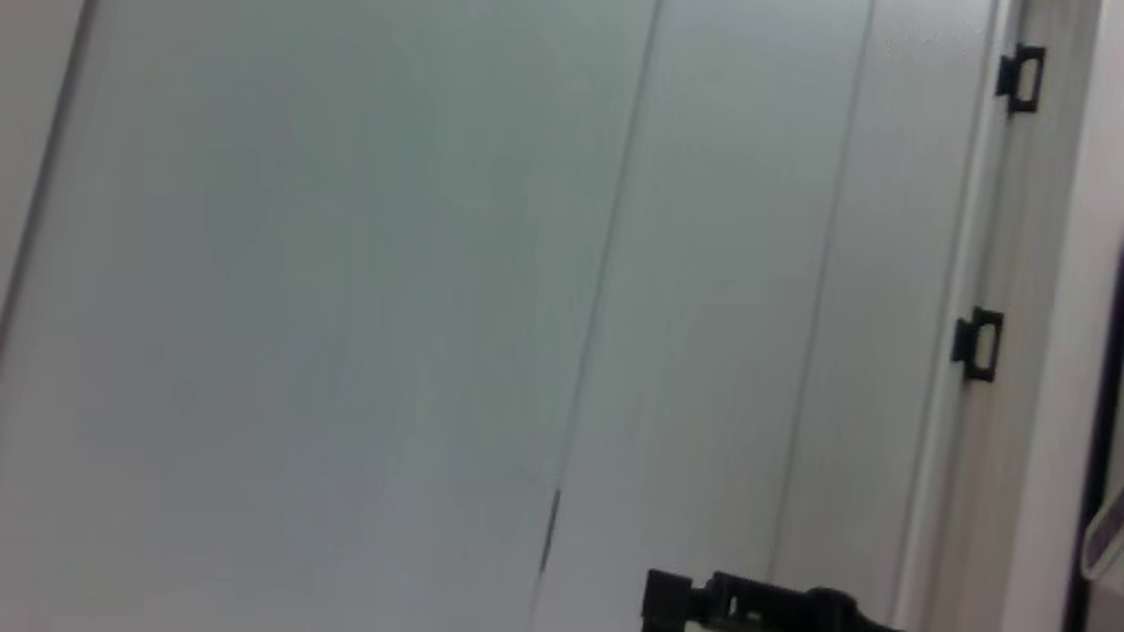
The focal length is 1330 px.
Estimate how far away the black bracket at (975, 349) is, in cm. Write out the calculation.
Real size ≈ 7.8 cm
Edge pixels: (971, 380), (982, 308)
Size in pixels = √((982 - 971)² + (380 - 308)²) = 73 px
Depth = focal length × real size / size in pixels = 1330 × 7.8 / 73 = 142.1 cm
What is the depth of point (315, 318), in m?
0.554
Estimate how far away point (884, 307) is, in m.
1.108
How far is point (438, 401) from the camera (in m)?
0.623
